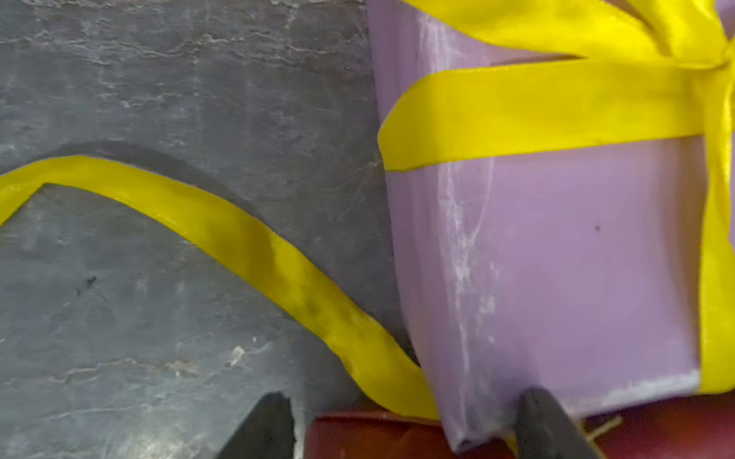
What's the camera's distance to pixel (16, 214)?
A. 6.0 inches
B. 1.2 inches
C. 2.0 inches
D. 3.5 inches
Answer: A
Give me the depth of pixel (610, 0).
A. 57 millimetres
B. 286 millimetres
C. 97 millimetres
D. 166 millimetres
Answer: C
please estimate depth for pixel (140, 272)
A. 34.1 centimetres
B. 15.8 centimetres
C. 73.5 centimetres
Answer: B
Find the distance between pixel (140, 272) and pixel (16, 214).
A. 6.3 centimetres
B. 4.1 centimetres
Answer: B
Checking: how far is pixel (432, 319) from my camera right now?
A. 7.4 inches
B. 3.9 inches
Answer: B
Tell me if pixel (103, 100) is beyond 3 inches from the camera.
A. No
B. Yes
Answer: B
